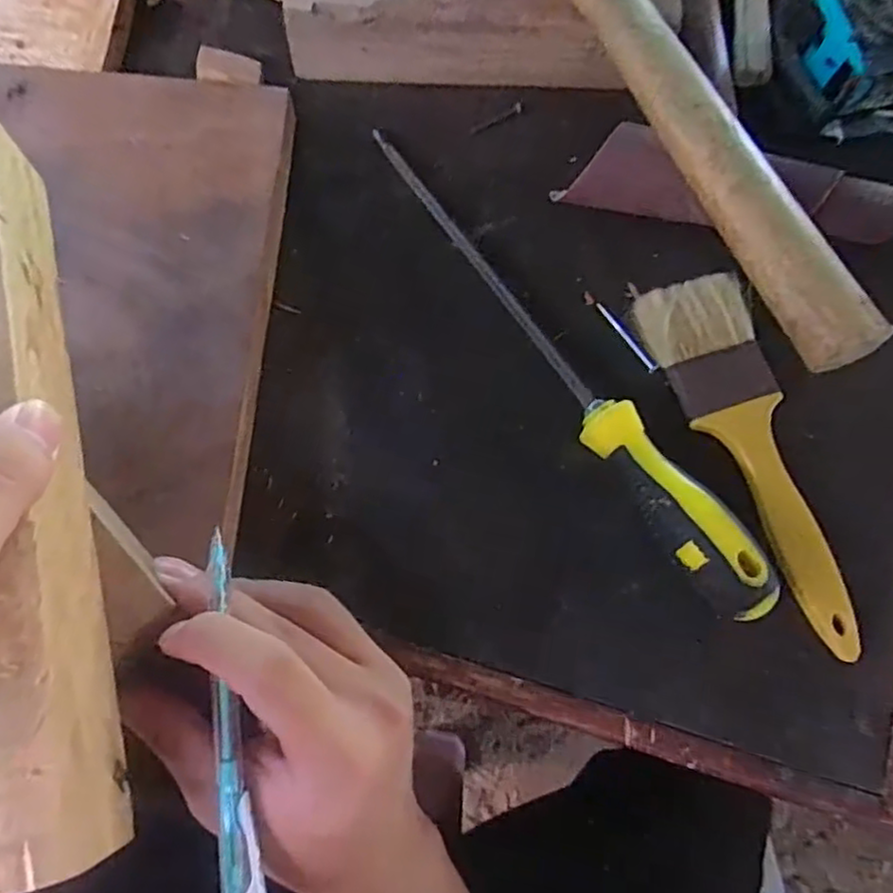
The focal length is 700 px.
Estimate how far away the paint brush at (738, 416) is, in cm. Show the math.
Edges: (698, 276), (843, 662)
Real size across the line of sight ≈ 18.4 cm
Size in the image = sqrt((843 - 698)^2 + (662 - 276)^2) = 412 px
Depth = focal length * real size / size in the image = 700 * 18.4 / 412 = 31.3 cm
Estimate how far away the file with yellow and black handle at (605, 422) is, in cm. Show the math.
Edges: (371, 133), (771, 607)
Real size across the line of sight ≈ 27.7 cm
Size in the image = sqrt((771 - 371)^2 + (607 - 133)^2) = 620 px
Depth = focal length * real size / size in the image = 700 * 27.7 / 620 = 31.3 cm
